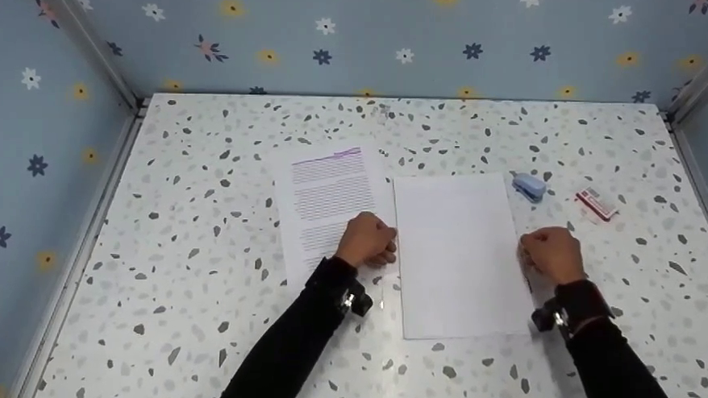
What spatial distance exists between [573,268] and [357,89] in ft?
1.817

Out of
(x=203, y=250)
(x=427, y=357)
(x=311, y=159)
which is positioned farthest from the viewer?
(x=311, y=159)

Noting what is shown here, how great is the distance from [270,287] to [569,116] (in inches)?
27.47

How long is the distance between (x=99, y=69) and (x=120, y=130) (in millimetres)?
148

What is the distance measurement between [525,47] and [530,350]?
54.7cm

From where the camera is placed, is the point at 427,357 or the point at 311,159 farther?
the point at 311,159

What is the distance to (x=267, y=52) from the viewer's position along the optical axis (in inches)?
33.27

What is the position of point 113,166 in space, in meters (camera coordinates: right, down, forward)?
(-0.500, -0.069, 0.913)

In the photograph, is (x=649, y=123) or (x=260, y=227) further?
(x=649, y=123)

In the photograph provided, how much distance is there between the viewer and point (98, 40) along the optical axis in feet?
2.700

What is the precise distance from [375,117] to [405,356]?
47.5cm

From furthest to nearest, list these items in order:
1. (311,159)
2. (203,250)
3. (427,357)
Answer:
(311,159), (203,250), (427,357)

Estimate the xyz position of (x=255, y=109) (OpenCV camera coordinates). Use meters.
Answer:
(-0.210, -0.194, 0.917)

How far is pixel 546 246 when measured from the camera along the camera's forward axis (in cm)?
64.9

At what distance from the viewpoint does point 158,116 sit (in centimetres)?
91.4

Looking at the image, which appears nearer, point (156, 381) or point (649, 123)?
point (156, 381)

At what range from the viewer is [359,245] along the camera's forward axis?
637mm

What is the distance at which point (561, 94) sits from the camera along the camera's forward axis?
0.885 meters

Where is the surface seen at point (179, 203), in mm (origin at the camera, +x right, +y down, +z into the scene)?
(-322, 8, 807)

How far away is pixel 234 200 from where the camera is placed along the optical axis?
808 mm

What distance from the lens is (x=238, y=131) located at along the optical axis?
88.8 centimetres

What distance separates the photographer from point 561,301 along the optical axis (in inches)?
23.16

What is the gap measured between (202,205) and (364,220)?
1.045 feet
